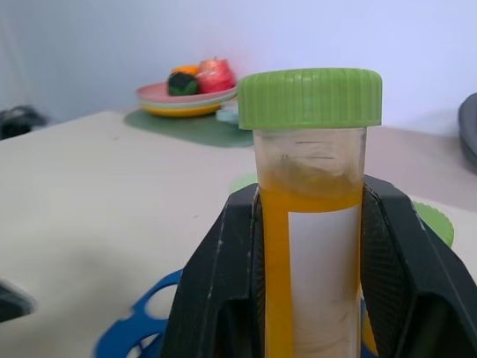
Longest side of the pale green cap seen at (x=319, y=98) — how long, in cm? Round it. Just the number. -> 3
